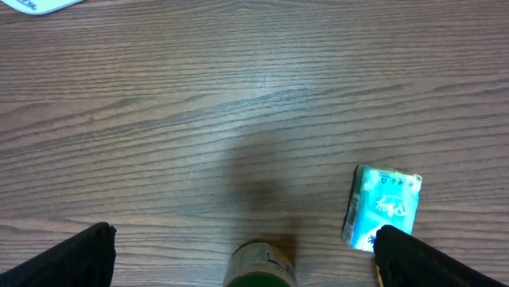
Scanning the image right to left, which of the green-lidded jar or the teal packet at 384,202 would the arm reach last?
A: the green-lidded jar
B: the teal packet
Answer: A: the green-lidded jar
Does the teal packet at 384,202 fall inside the right half of the frame?
A: yes
B: no
Answer: A: yes
